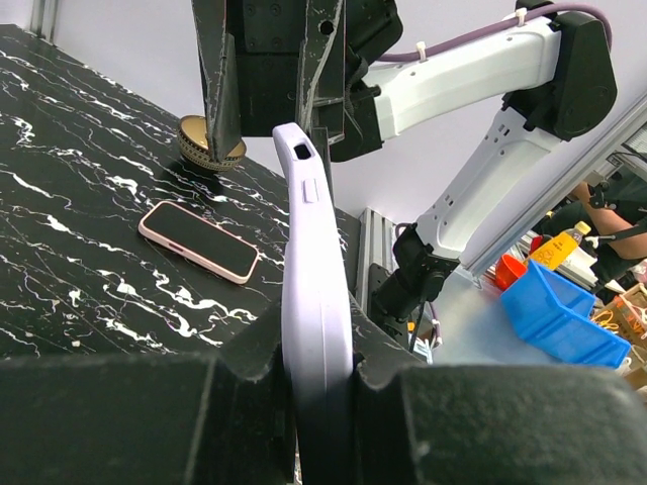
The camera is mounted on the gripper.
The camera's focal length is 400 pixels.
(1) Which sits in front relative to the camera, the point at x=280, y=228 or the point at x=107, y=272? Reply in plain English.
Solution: It looks like the point at x=107, y=272 is nearer.
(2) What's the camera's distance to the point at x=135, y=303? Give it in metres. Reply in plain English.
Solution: Somewhere near 0.410 m.
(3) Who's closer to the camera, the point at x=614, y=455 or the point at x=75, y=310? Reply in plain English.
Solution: The point at x=614, y=455, by the look of it.
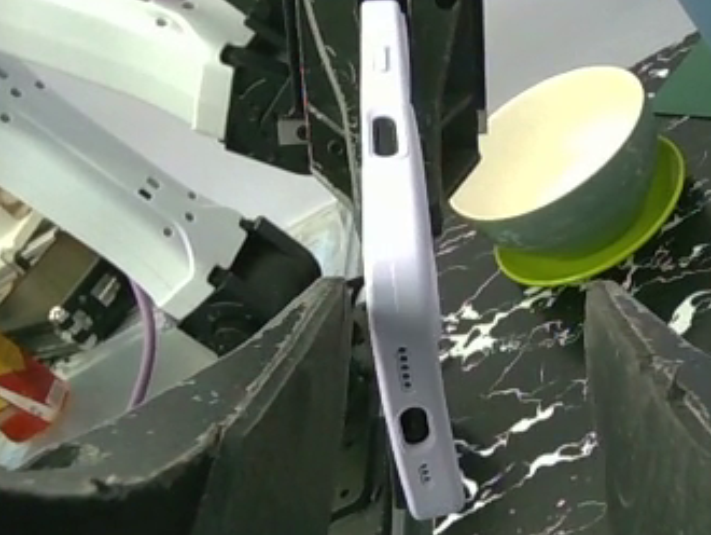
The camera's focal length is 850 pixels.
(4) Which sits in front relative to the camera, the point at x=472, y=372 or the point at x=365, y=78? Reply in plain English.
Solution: It looks like the point at x=365, y=78 is nearer.
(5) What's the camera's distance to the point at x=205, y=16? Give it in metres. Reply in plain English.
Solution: Somewhere near 0.415 m.
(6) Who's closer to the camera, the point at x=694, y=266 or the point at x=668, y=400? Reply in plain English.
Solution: The point at x=668, y=400, by the look of it.
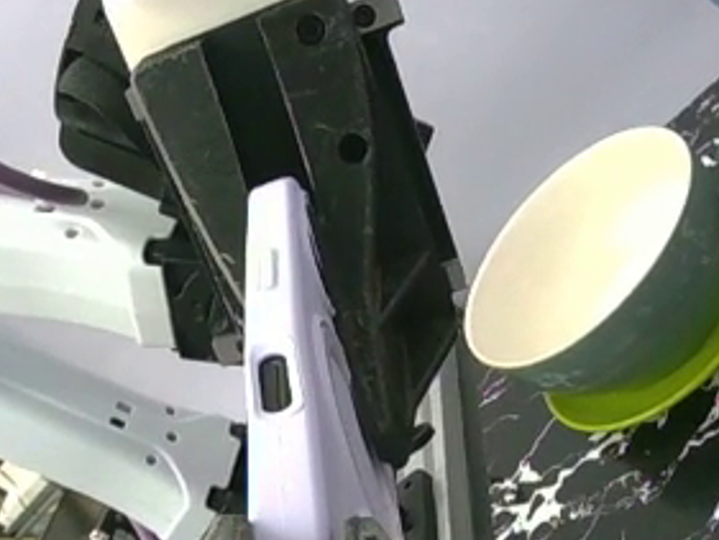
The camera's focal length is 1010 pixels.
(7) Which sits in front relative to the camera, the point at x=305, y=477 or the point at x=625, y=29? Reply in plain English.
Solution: It looks like the point at x=305, y=477 is nearer.
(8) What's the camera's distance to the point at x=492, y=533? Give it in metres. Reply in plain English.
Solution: Somewhere near 0.577 m.
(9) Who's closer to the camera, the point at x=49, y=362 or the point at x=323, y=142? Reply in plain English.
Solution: The point at x=323, y=142, by the look of it.
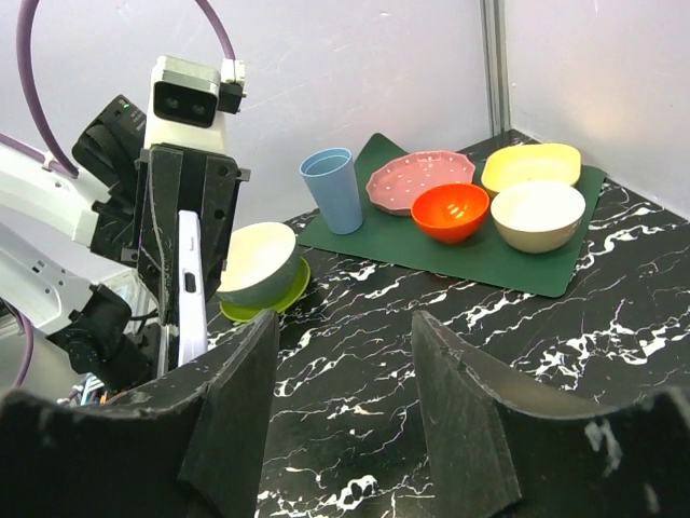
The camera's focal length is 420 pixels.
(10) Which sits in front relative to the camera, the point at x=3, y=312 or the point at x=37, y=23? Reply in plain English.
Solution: It looks like the point at x=37, y=23 is nearer.
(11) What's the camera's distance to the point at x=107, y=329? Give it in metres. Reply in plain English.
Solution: Somewhere near 0.519 m.
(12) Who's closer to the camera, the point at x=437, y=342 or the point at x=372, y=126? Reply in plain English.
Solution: The point at x=437, y=342, by the look of it.
